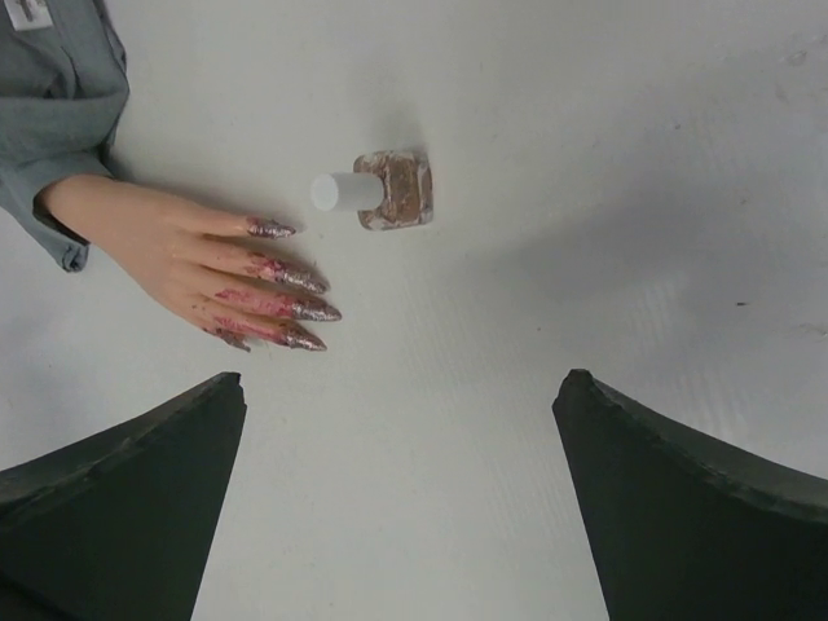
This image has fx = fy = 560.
Query: Is the white cap at (x=343, y=190) displaced by at most 14 mm from the gripper's pointing axis? (Y/N)
Result: N
Query: If the white cap at (x=343, y=190) had to go to where the grey shirt sleeve at (x=8, y=97) is, what would the move be in the camera's left/right, up/down and forward/back directions? I need it in millimeters. Use signs: + is left and down and forward.
Result: (223, -86, 120)
